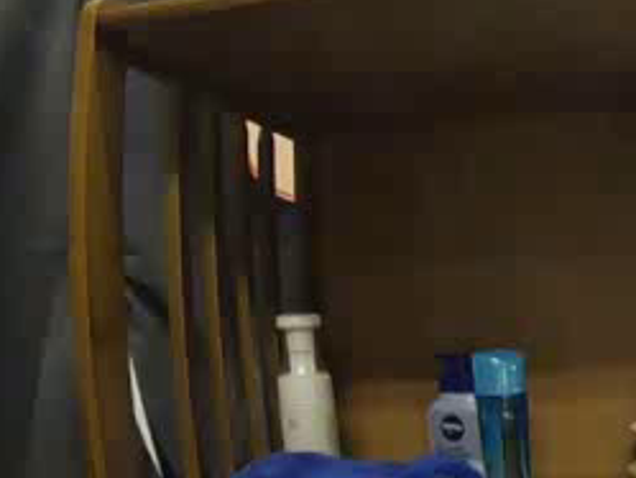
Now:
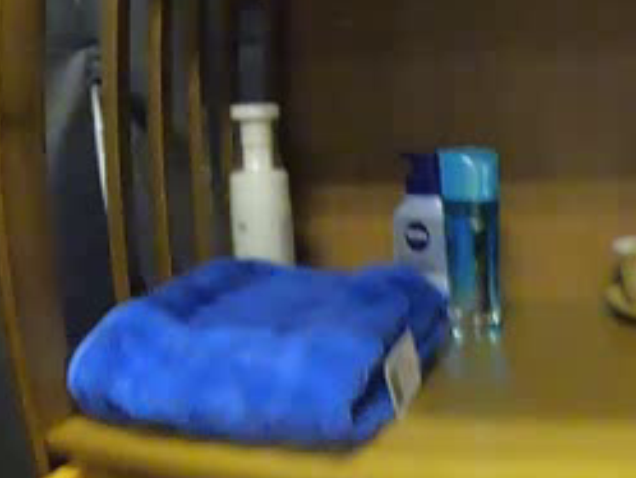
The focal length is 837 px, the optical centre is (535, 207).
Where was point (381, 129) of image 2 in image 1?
[414, 330]
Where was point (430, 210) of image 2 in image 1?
[464, 405]
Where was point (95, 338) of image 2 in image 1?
out of view
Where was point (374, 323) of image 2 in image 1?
out of view
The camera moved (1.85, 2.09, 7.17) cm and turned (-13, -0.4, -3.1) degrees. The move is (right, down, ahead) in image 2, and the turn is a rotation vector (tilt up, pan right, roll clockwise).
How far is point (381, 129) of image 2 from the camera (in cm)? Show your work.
In image 1: (414, 330)
Lens distortion: too large to triangulate
Depth ≈ 70.3 cm
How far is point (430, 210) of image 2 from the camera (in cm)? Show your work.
In image 1: (464, 405)
Lens distortion: too large to triangulate
Depth ≈ 60.9 cm
